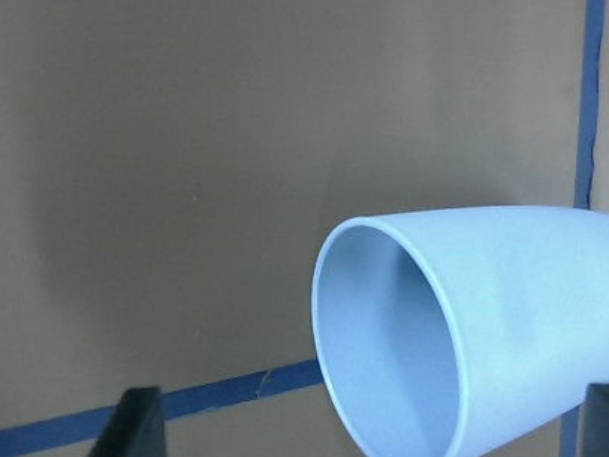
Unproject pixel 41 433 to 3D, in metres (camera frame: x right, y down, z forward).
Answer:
(-0.080, 0.062, 0.214)

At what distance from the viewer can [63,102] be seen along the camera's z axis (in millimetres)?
199

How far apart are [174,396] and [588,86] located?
194 millimetres

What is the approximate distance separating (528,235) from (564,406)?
0.052 m

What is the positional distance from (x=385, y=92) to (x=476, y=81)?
3.8 cm

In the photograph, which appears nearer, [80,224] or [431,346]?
[80,224]

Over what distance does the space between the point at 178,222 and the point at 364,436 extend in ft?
0.288

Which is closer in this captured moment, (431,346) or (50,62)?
(50,62)

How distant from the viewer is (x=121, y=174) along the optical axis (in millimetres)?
209

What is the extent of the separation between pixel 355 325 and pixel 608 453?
113 mm

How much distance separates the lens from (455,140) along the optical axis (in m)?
0.253

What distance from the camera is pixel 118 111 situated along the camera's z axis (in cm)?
20.5

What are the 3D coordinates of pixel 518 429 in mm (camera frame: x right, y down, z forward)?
(60, 56, 194)

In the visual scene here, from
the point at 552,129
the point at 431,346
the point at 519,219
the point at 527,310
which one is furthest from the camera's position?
the point at 552,129

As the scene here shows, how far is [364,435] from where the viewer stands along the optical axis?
0.217 metres

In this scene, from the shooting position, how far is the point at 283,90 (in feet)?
0.734

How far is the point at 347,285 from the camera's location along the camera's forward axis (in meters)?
0.233

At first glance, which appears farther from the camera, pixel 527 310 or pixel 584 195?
pixel 584 195

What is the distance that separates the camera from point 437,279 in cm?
17.8

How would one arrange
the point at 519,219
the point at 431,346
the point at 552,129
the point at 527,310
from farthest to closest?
the point at 552,129
the point at 431,346
the point at 519,219
the point at 527,310

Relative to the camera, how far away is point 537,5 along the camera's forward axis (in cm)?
25.5

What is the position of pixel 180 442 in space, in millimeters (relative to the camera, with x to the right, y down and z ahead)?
(-41, 71, 233)

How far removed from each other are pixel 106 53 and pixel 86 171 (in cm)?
3.4
